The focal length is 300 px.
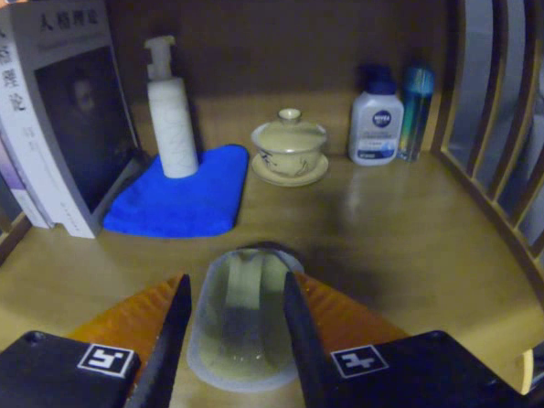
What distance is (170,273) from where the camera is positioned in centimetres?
23.1

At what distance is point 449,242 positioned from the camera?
0.806 ft

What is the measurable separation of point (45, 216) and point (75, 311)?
137 millimetres

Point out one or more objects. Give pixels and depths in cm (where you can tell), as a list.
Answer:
- white blue-capped bottle (376, 120): 30.6 cm
- wooden countertop (400, 229): 26.8 cm
- pale yellowish tint (240, 326)
- white pump bottle (172, 120): 29.5 cm
- slim teal bottle (415, 112): 31.3 cm
- blue cloth (186, 192): 29.6 cm

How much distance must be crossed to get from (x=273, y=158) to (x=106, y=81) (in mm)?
213

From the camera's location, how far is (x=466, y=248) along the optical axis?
0.775 feet

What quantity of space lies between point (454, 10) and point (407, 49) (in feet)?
0.298

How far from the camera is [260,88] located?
0.314m

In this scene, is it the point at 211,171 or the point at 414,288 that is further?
the point at 211,171

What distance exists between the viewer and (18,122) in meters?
0.164

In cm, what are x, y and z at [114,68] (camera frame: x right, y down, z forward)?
(-18.4, -17.8, 27.4)

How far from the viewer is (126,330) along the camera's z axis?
8.8 cm

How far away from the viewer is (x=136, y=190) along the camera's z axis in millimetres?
291

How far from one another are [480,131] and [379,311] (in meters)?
0.232

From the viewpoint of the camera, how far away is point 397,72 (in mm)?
297

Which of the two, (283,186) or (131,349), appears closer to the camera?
(131,349)

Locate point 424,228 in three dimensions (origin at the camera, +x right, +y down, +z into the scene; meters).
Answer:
(0.152, 0.033, 0.265)
